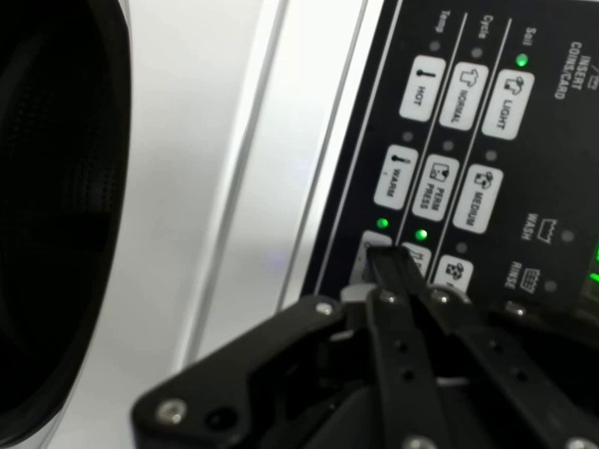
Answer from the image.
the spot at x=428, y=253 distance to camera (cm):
16.9
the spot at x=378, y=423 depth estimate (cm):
7.9
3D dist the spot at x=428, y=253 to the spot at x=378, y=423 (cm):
9.9
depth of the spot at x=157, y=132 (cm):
23.0
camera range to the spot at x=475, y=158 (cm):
16.4
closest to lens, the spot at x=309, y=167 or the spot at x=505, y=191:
spot at x=505, y=191
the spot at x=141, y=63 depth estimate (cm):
23.7
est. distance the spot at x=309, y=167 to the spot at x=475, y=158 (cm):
6.4
